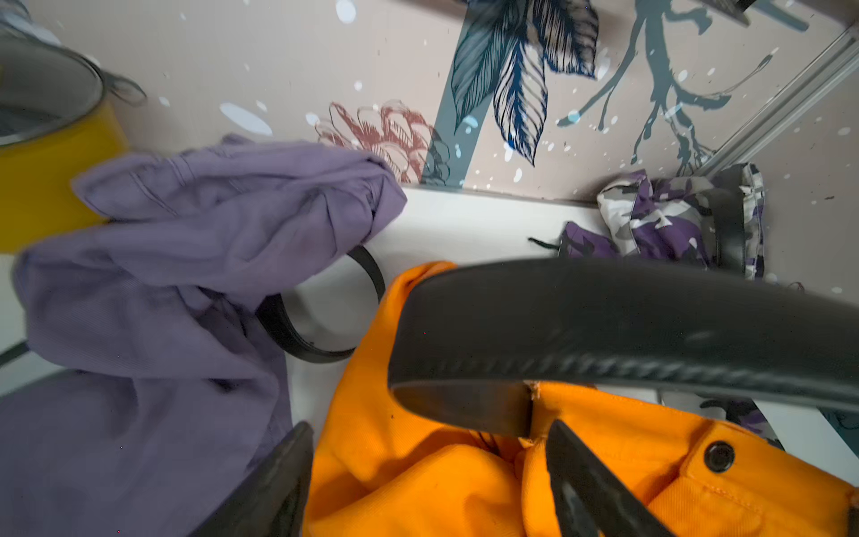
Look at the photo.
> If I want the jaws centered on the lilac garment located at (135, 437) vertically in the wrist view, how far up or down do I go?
0.111 meters down
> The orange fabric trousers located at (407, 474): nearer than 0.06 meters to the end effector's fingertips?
nope
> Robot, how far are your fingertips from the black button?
0.215 meters
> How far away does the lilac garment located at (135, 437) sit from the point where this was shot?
0.213 meters
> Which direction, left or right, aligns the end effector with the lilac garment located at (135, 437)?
left
